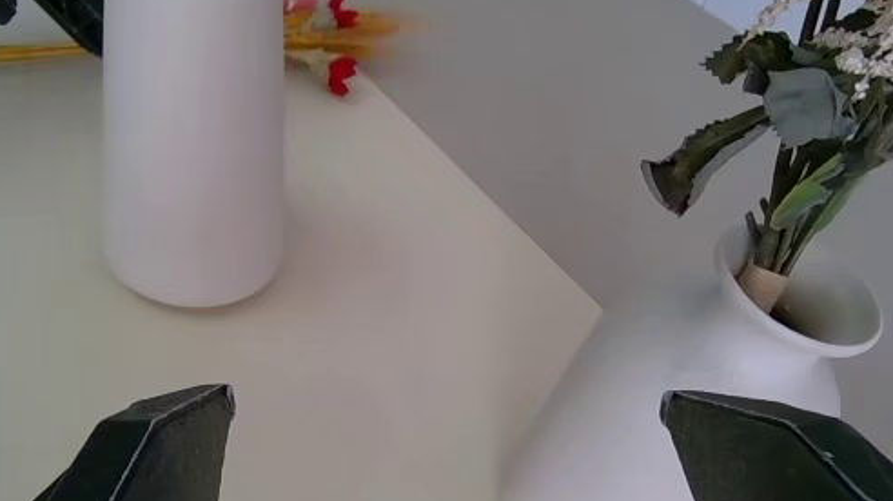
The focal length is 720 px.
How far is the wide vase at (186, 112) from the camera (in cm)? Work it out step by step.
True size ~ 6.7 cm
Opposite edges: (104, 112), (284, 112)
Size in the image = 284 - 104 = 180 px
Depth = focal length * true size / size in the image = 720 * 6.7 / 180 = 26.8 cm
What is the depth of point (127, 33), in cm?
23.9
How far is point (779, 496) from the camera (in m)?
0.077
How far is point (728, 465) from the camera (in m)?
0.087
